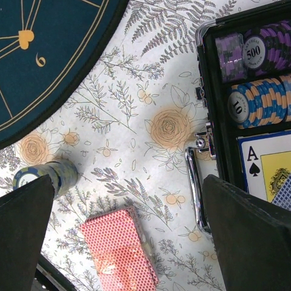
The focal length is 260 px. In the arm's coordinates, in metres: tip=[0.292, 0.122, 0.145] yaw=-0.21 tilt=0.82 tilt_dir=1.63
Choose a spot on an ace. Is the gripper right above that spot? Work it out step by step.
Ace: at (262, 163)
Going straight down, the gripper lands at: (165, 152)
Error right in the picture ~ 0.092 m
Error up in the picture ~ -0.005 m
Picture right, in the arm's axes = (cos(yaw), sin(yaw)) = (cos(-0.21), sin(-0.21)) = (0.978, -0.208)
Picture up, in the arm's axes = (-sin(yaw), cos(yaw)) = (0.208, 0.978)
Move = error right * picture right + error up * picture up = 0.092 * (0.978, -0.208) + (-0.005) * (0.208, 0.978) = (0.089, -0.024) m
New position = tip + move = (0.292, 0.122) + (0.089, -0.024) = (0.381, 0.098) m
Length of the move = sqrt(0.089**2 + (-0.024)**2) = 0.092 m
Lined up (within 0.02 m)? 0.092 >= 0.02, so no
